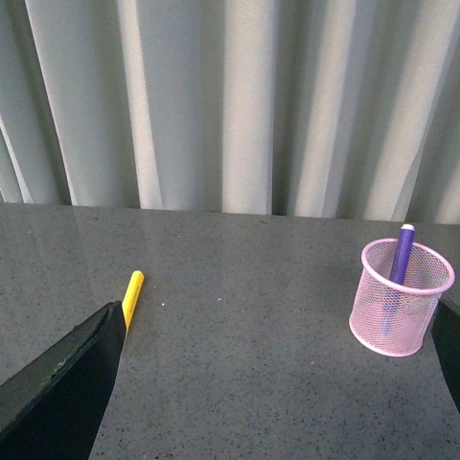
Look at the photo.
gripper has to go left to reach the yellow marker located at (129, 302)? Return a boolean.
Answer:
True
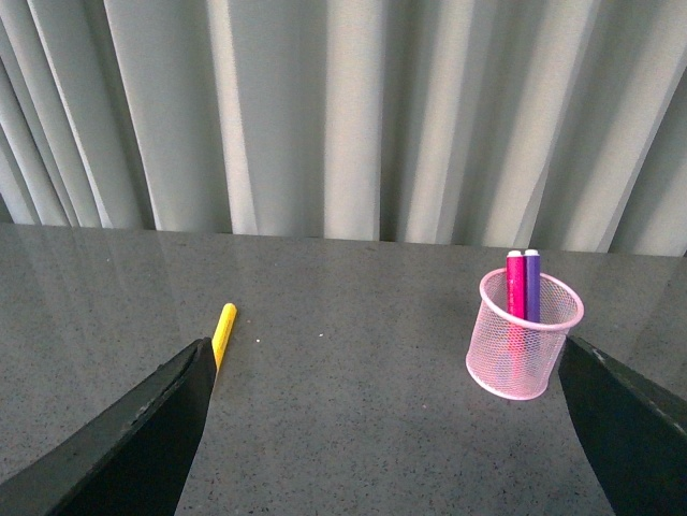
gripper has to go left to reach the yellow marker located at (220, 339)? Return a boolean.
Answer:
True
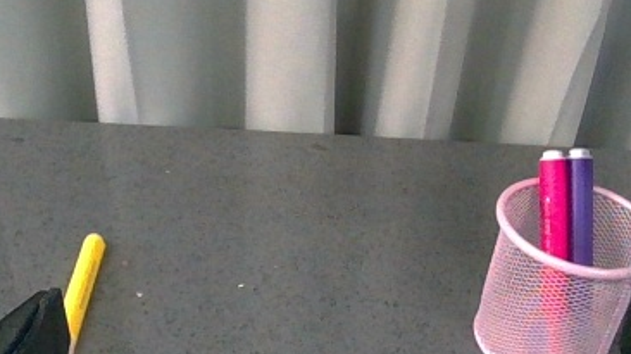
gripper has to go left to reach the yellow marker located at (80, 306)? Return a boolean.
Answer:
True
